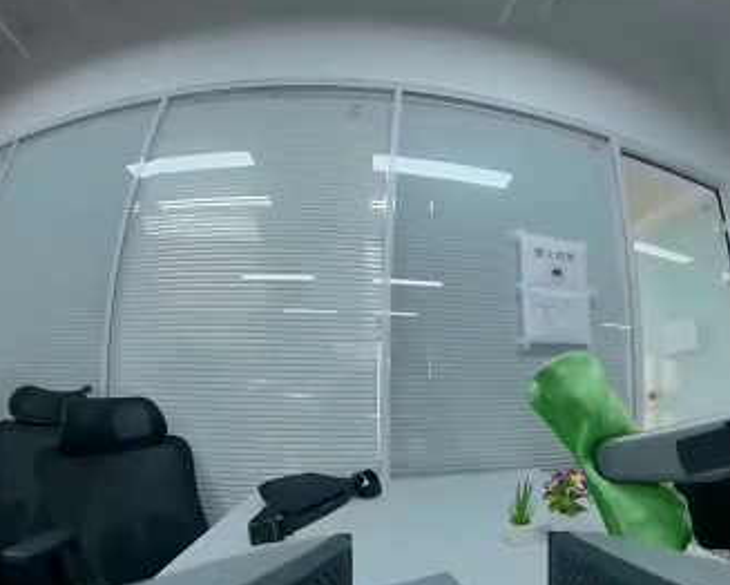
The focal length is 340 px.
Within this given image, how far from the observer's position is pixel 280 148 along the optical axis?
4.643 feet

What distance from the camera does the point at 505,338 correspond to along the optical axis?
1.183 meters

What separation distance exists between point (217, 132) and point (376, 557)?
1641 millimetres

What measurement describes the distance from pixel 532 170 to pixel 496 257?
0.481m

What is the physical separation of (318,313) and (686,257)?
1.943 meters

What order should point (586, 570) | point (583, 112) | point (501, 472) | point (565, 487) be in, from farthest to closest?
point (583, 112)
point (501, 472)
point (565, 487)
point (586, 570)

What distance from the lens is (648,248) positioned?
1.372 metres

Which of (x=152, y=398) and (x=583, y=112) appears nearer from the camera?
(x=152, y=398)

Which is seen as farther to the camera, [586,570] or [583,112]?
[583,112]

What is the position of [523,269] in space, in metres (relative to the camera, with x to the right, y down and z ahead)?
(0.616, -0.113, 1.249)

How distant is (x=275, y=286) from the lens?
1.251 meters

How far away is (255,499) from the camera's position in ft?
2.819

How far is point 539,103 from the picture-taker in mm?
1484

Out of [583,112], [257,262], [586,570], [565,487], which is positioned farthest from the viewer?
[583,112]

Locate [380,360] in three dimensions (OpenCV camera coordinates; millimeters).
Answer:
(51, 236, 1167)

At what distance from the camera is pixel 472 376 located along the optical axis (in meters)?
1.150

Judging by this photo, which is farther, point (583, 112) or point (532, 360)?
point (583, 112)

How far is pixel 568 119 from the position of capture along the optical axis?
142.7cm

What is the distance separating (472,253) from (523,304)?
0.284 m

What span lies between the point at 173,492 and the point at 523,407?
4.160ft

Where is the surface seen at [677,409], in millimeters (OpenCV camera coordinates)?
(1546, 521, 1146)

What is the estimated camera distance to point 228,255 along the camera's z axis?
129.0 cm

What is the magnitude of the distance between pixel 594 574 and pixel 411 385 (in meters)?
1.144
